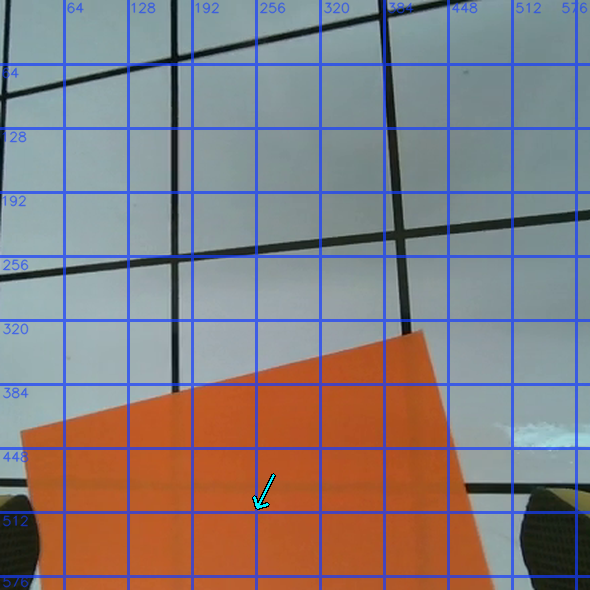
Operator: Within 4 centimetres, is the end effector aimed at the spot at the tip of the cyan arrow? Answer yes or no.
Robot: No.
